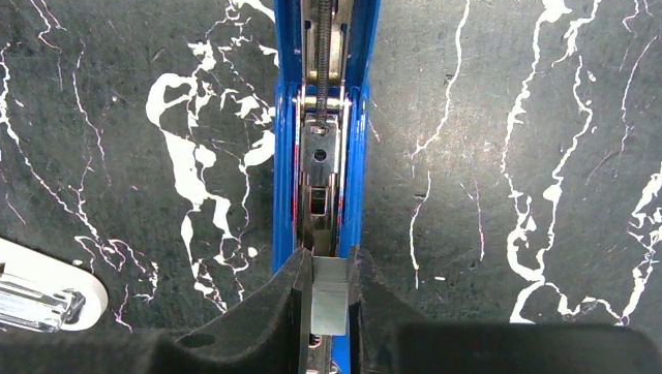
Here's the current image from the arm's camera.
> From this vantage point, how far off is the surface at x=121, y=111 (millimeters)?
163 millimeters
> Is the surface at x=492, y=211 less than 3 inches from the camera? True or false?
false
